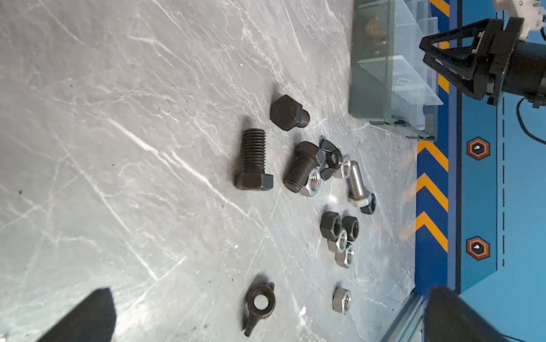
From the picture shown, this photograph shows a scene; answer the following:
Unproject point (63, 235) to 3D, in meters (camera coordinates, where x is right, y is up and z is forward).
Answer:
(-0.091, -0.025, 0.147)

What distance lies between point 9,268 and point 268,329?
7.82 inches

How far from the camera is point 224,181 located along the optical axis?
22.4 cm

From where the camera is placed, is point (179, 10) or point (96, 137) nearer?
point (96, 137)

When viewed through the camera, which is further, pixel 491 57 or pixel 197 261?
pixel 491 57

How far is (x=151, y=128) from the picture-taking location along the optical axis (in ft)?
0.573

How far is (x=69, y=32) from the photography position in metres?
0.136

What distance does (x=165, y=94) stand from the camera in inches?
7.04

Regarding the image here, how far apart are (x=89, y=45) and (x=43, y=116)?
36 mm

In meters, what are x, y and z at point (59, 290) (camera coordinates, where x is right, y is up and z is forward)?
(-0.092, -0.047, 0.149)

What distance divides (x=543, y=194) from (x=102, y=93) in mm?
797

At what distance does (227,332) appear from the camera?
0.243 meters

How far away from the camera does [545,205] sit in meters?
0.654

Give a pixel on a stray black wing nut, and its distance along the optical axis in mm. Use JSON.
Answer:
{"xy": [259, 301], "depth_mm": 271}

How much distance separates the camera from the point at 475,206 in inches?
28.31

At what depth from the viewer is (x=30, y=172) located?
5.22 inches

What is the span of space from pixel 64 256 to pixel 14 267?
18 millimetres

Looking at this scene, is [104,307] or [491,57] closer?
[104,307]
